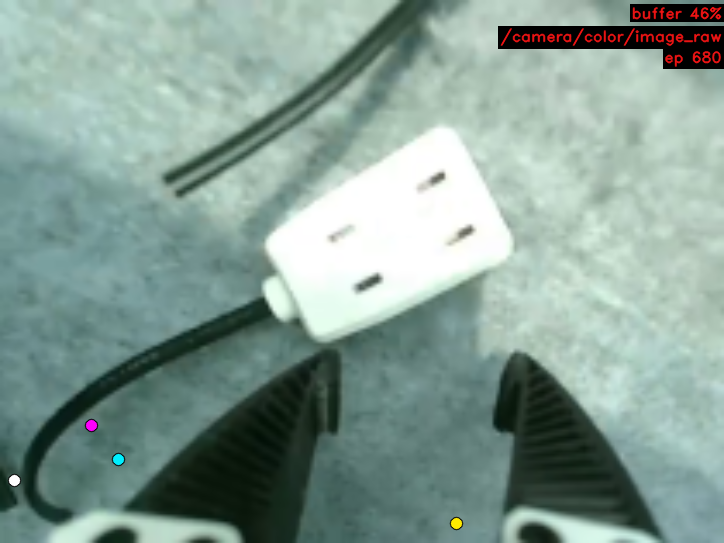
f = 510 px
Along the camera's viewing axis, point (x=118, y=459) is 159 millimetres out.
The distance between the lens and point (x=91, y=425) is 156 millimetres.
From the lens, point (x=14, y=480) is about 165 millimetres away.
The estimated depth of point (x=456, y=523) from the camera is 165 millimetres.
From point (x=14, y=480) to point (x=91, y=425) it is 38 millimetres.
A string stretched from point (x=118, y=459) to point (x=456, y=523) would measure 109 millimetres.
